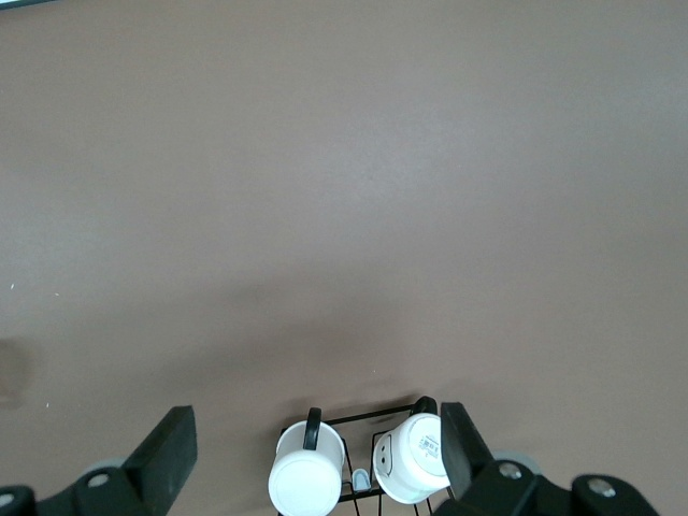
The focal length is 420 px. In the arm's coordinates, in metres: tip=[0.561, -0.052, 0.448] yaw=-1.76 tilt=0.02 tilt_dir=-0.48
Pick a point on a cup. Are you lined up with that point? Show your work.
Cup: at (304, 484)
Where the gripper would land: (334, 272)
Offset right in the image ≈ -0.038 m
Offset up in the image ≈ -0.234 m
Image right, in the arm's axes = (cos(yaw), sin(yaw)) = (cos(-1.76), sin(-1.76)) = (-0.188, -0.982)
Image up, in the arm's axes = (-sin(yaw), cos(yaw)) = (0.982, -0.188)
Move = offset right * image right + offset up * image up = -0.038 * (-0.188, -0.982) + (-0.234) * (0.982, -0.188) = (-0.223, 0.081) m
New position = tip + move = (0.561, -0.052) + (-0.223, 0.081) = (0.338, 0.029) m
Distance to move = sqrt((-0.223)^2 + 0.081^2) = 0.237 m
Lined up (within 0.02 m)? 0.237 >= 0.02, so no
